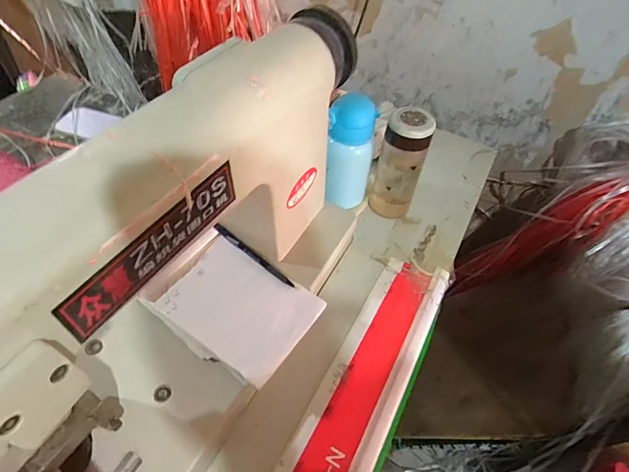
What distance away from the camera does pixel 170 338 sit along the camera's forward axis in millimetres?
438

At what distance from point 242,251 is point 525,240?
65.5 cm

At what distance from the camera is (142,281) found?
29.0 centimetres

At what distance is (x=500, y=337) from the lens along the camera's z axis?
86.2 cm

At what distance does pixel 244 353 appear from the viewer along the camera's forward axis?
16.94 inches

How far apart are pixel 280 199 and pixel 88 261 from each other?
0.232m

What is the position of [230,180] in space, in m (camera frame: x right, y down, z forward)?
(-0.072, -0.048, 0.334)

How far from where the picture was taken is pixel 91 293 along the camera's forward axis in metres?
0.252

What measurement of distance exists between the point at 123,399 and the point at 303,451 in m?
0.195

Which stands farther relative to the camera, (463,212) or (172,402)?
(463,212)

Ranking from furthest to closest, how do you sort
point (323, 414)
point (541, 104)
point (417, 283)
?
point (541, 104)
point (417, 283)
point (323, 414)

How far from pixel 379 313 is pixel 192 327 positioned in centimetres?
23.8

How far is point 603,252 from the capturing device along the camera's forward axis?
0.679m

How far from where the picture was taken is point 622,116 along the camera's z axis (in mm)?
765

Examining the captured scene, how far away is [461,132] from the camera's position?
89.8 cm

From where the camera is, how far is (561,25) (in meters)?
0.665

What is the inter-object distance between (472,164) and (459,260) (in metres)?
0.447

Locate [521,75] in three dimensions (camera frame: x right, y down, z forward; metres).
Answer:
(0.407, -0.315, 0.769)

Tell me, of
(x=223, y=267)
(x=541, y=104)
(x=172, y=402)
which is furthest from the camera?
(x=541, y=104)

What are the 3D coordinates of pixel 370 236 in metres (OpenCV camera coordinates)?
(0.087, 0.000, 0.605)

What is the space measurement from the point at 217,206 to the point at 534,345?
0.731m

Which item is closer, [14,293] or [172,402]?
[14,293]

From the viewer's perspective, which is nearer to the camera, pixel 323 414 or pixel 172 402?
pixel 172 402
